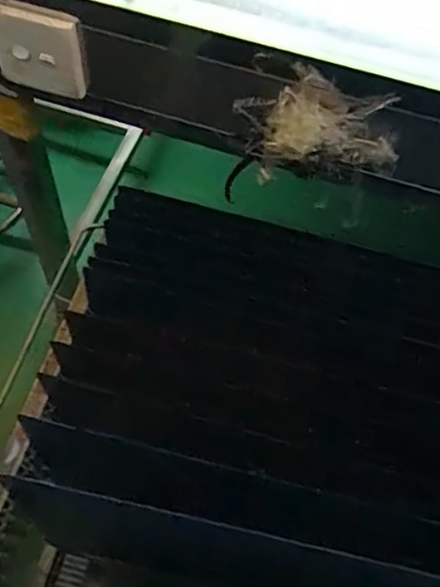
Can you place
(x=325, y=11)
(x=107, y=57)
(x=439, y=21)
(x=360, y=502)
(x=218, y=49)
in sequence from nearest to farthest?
(x=218, y=49) → (x=107, y=57) → (x=360, y=502) → (x=439, y=21) → (x=325, y=11)

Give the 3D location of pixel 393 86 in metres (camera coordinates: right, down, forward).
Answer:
(0.145, -0.173, 0.482)

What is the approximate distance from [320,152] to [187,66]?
0.147 m

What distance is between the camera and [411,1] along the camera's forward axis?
33.92 inches

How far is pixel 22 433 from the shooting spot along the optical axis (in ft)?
1.789

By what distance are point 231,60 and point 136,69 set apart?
0.104 metres

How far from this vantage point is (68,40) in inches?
21.56

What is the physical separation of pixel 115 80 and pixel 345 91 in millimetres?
230

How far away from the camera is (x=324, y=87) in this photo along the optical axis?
0.510 m

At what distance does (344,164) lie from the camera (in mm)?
560

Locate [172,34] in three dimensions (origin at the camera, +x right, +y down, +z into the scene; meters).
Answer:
(-0.043, -0.230, 0.509)

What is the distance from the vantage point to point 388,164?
0.553 metres

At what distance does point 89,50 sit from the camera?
0.557 metres

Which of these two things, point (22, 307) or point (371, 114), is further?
point (22, 307)

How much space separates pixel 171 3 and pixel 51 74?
0.528 feet

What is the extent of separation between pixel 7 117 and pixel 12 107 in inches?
1.03

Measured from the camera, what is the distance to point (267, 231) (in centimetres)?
57.5

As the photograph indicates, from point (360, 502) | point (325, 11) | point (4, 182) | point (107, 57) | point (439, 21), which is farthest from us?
point (4, 182)

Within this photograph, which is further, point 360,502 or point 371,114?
point 360,502

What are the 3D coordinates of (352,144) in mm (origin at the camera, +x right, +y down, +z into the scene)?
(122, -138, 537)

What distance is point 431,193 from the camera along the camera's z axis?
58.4cm

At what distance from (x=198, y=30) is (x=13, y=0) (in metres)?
0.181

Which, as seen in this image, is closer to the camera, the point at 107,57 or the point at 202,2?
the point at 202,2
